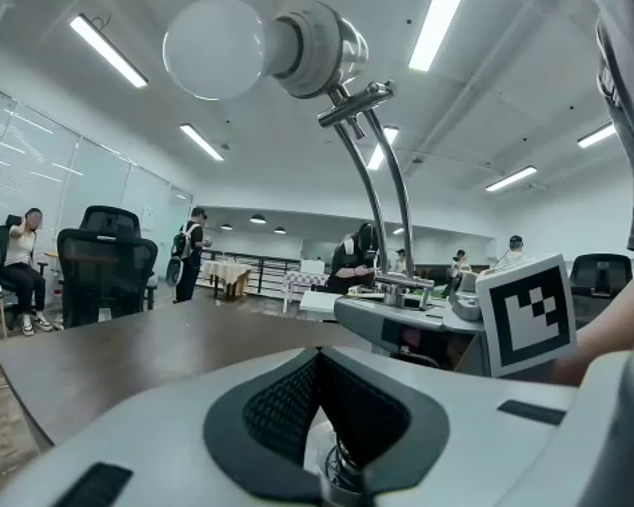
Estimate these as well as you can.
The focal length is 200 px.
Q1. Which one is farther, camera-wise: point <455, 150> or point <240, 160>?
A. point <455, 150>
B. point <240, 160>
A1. B. point <240, 160>

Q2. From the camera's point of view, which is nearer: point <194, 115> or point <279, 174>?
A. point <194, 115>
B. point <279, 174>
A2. A. point <194, 115>

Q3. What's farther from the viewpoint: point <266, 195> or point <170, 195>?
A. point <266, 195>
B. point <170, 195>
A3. A. point <266, 195>

